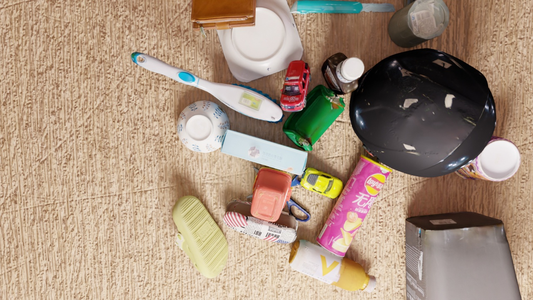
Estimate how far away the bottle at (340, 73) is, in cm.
71.9
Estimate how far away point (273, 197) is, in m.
0.747
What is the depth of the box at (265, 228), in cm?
81.6
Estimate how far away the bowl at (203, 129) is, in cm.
80.4
